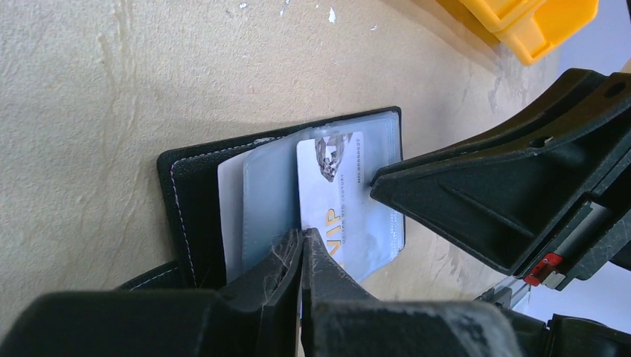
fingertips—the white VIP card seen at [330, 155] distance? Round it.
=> 0.04 m
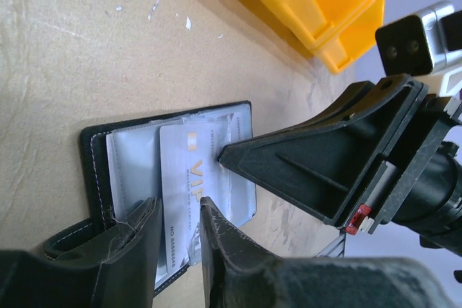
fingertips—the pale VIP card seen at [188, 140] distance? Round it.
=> 0.04 m
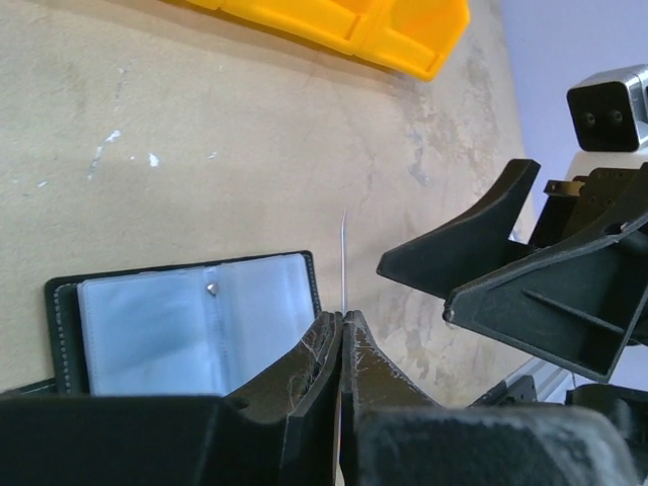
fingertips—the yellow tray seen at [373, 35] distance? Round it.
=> 0.26 m
